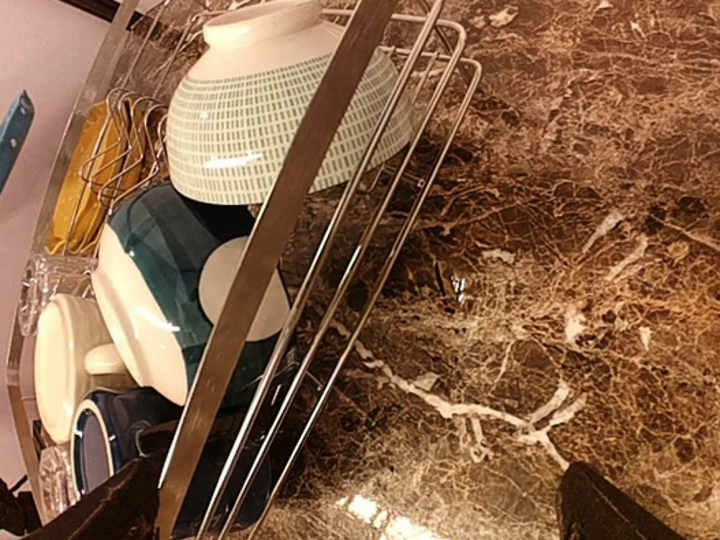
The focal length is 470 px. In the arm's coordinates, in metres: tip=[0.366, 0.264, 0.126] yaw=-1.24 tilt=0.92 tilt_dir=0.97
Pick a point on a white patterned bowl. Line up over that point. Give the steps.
White patterned bowl: pixel (241, 100)
Going straight down, the gripper lands at: (526, 432)
Offset right in the picture ≈ -0.049 m
Offset up in the picture ≈ 0.116 m
Picture right, in the arm's axes = (cos(yaw), sin(yaw)) = (cos(-1.24), sin(-1.24)) = (0.325, -0.946)
Picture up, in the arm's axes = (-sin(yaw), cos(yaw)) = (0.946, 0.325)
Move = offset right × picture right + offset up × picture up = -0.049 × (0.325, -0.946) + 0.116 × (0.946, 0.325) = (0.094, 0.084) m
Goal = tip + move = (0.366, 0.264) + (0.094, 0.084) = (0.460, 0.348) m
Length of the move = √(0.094² + 0.084²) = 0.126 m
Lined up before the move (within 0.02 m)? 0.126 ≥ 0.02, so no
